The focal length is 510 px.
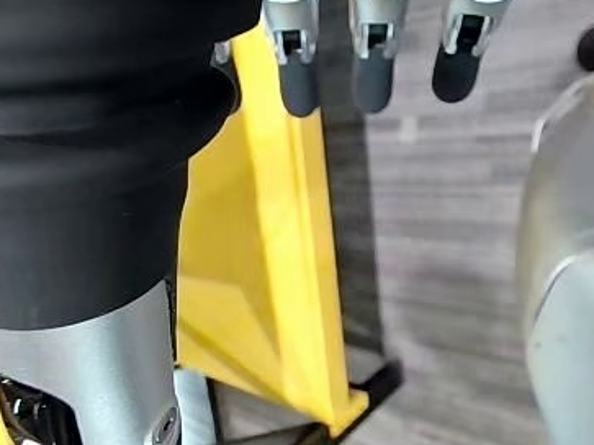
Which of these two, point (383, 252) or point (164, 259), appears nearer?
point (164, 259)

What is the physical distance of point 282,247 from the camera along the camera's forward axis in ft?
2.095

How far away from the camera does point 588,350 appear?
7.22 inches

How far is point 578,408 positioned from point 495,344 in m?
0.530

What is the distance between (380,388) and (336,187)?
30.3 cm

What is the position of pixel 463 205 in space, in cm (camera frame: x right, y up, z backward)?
(21.7, 2.2, -65.6)

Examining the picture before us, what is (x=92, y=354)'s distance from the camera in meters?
0.074

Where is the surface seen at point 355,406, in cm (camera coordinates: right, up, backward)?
(8.0, -24.6, -70.2)

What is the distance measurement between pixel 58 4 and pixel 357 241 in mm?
742

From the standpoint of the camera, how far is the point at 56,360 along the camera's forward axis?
0.074 metres

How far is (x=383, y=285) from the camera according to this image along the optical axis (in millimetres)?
768

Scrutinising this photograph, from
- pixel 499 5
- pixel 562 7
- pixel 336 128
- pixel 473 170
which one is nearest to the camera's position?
pixel 499 5

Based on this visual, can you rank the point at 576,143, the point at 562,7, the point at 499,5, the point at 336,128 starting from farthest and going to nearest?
the point at 336,128 > the point at 562,7 > the point at 576,143 > the point at 499,5

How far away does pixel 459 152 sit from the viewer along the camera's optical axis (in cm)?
64.3

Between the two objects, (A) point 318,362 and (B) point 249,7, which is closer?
(B) point 249,7

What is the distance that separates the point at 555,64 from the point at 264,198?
37.1 cm

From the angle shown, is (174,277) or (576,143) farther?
(576,143)

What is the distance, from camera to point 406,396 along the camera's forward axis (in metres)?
0.794

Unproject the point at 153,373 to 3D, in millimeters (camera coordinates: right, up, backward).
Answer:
(-21, -23, -82)

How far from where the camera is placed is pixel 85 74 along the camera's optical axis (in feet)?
0.165

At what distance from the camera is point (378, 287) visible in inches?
30.45

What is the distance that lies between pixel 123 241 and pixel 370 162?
680 millimetres

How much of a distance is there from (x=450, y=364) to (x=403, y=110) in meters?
0.365
